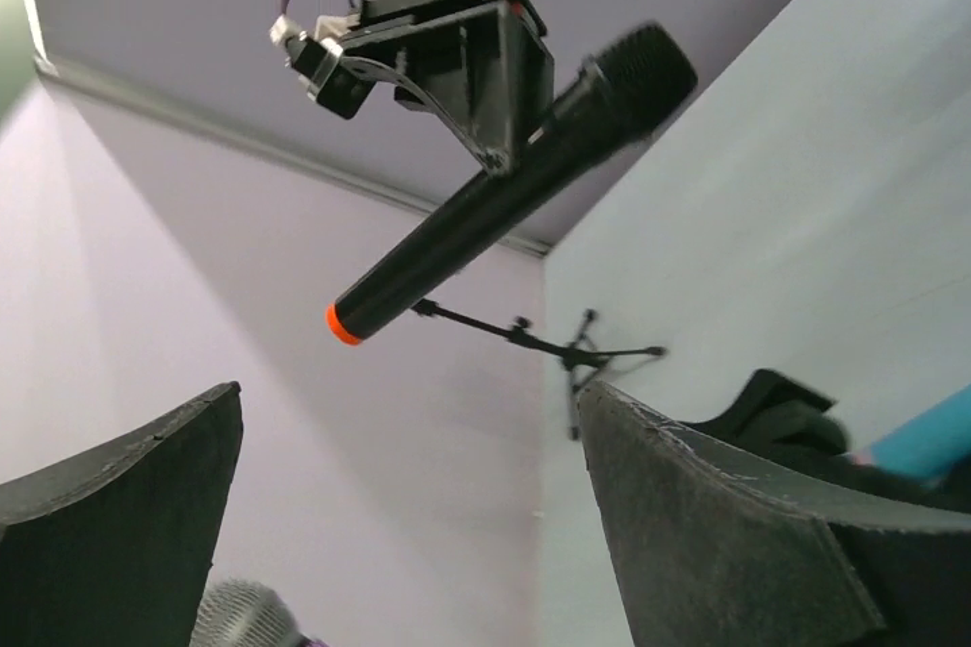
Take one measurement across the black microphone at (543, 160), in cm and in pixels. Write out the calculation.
True size ≈ 24.0 cm
Endpoints: (341, 339), (677, 44)
Size in the image = √((677 - 341)² + (339 - 44)²) = 447 px
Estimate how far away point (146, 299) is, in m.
0.84
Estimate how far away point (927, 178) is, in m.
0.46
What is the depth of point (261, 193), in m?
1.00
